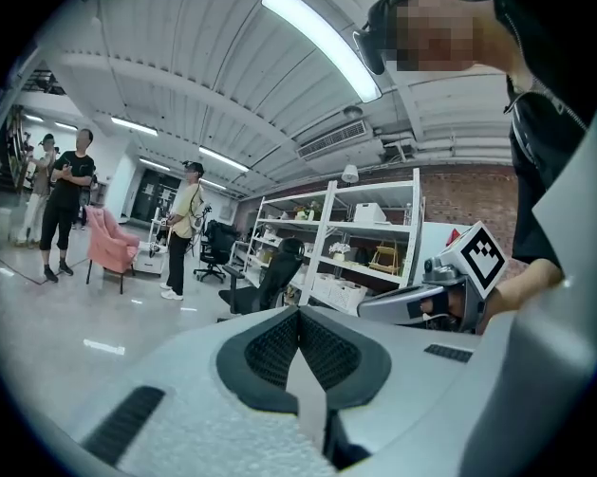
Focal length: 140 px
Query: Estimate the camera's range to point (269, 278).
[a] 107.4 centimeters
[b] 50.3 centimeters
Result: [a]
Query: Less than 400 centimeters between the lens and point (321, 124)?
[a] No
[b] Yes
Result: [b]
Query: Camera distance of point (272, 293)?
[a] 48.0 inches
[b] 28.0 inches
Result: [a]
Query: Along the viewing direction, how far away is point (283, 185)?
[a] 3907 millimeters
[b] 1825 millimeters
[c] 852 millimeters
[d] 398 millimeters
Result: [a]
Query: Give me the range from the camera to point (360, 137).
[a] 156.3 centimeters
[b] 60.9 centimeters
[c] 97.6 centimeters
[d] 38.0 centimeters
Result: [a]
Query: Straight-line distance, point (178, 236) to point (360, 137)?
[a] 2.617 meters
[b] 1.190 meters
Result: [a]
